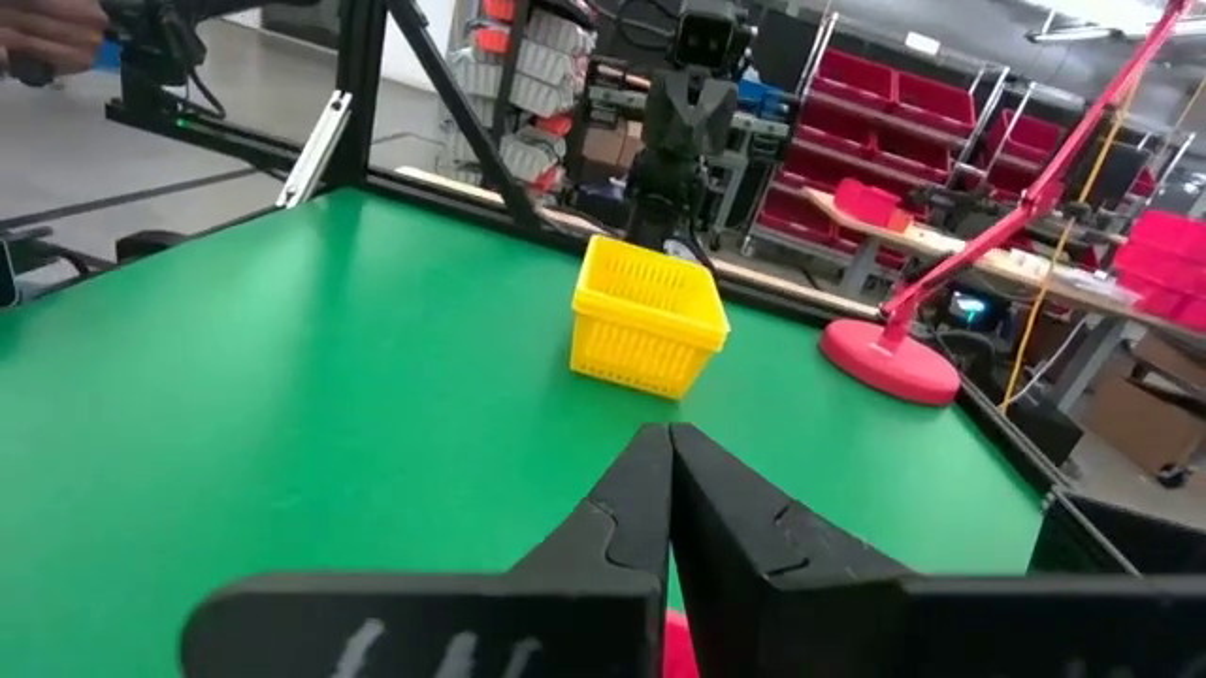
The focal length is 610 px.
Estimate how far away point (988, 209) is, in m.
2.814
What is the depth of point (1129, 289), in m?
2.311
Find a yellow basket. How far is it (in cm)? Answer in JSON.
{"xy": [647, 317], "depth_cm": 42.2}
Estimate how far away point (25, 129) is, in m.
2.632
